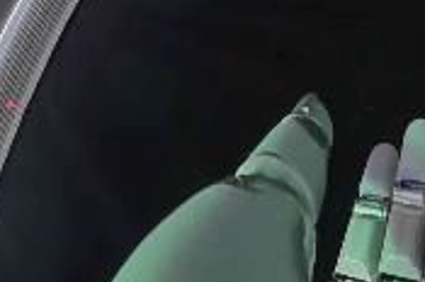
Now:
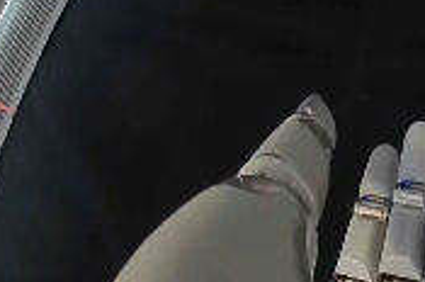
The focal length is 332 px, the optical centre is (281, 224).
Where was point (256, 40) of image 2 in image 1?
[264, 47]
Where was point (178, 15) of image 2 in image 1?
[187, 20]
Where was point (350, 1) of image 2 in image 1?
[358, 11]
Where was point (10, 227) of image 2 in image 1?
[17, 224]
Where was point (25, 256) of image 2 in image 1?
[32, 254]
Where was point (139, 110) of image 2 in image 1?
[148, 113]
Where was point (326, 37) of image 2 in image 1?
[333, 46]
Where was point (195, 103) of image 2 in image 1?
[203, 108]
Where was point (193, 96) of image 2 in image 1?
[201, 100]
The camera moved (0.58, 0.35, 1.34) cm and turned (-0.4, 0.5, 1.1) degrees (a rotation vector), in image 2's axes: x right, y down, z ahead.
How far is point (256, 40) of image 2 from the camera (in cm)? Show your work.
Match in image 1: (264, 47)
Lens distortion: too large to triangulate
Depth: about 74.4 cm
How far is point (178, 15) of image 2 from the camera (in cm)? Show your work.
Match in image 1: (187, 20)
Lens distortion: too large to triangulate
Depth: about 83.4 cm
